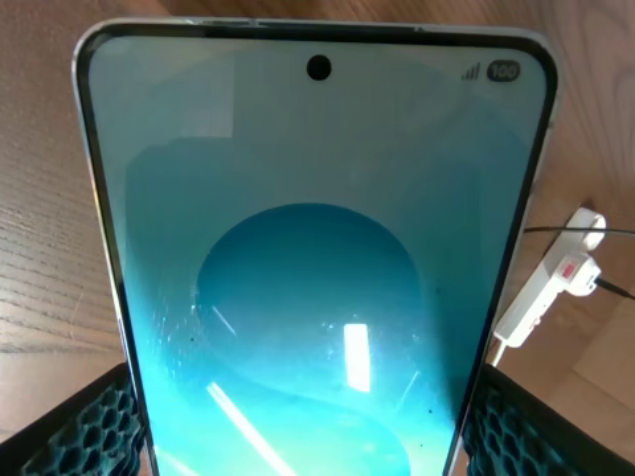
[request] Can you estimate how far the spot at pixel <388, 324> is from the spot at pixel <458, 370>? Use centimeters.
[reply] 1.9 cm
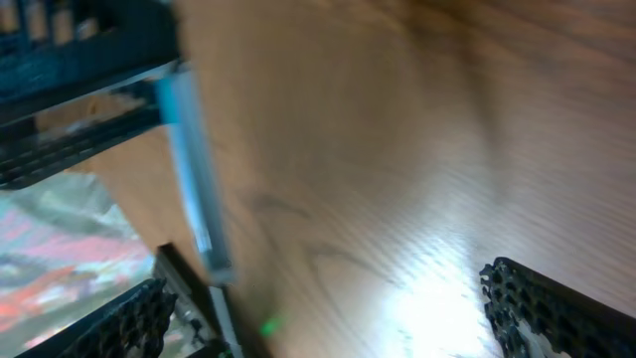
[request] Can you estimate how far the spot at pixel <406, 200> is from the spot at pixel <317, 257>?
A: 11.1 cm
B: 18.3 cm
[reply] A
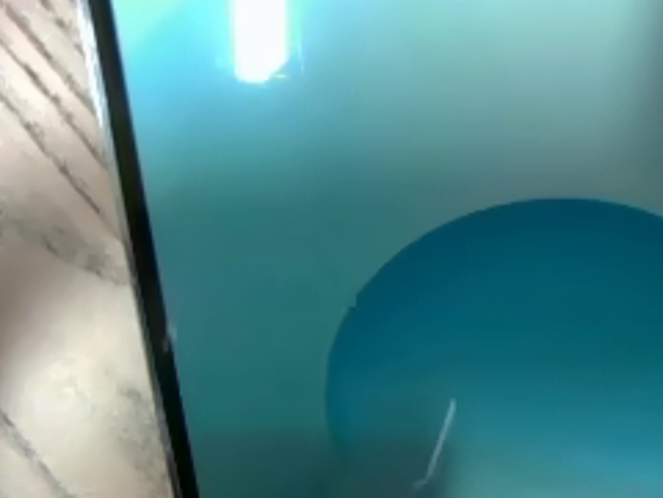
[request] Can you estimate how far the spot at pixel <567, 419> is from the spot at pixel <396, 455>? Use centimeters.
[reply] 1.6 cm
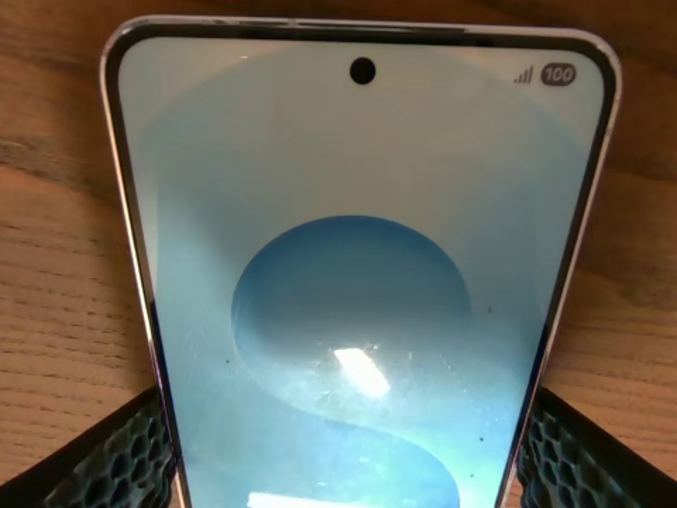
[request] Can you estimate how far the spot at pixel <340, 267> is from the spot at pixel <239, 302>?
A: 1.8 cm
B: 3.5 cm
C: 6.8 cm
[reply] A
